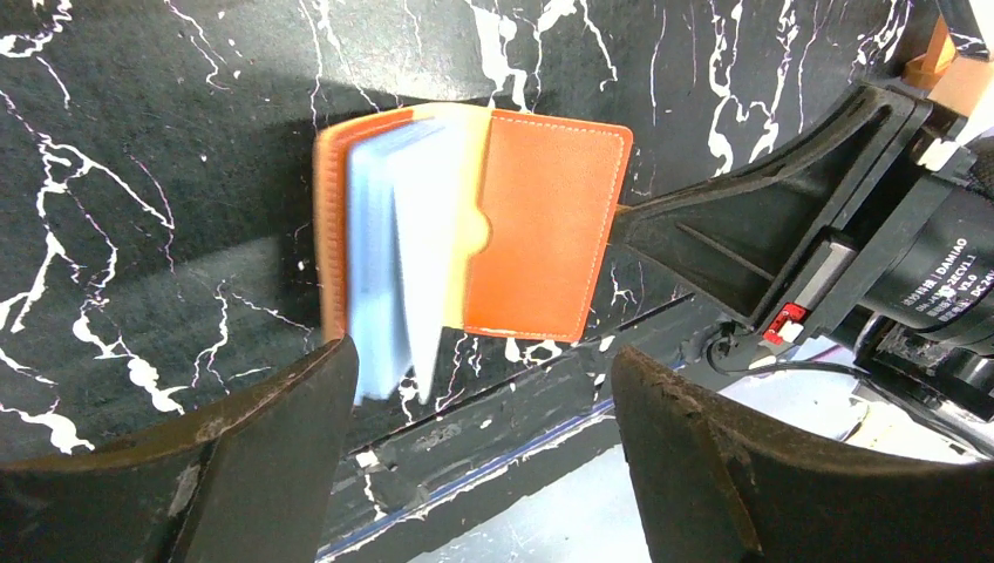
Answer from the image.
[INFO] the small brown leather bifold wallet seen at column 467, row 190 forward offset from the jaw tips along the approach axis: 3.4 in.
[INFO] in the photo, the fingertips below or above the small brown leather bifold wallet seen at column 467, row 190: Below.
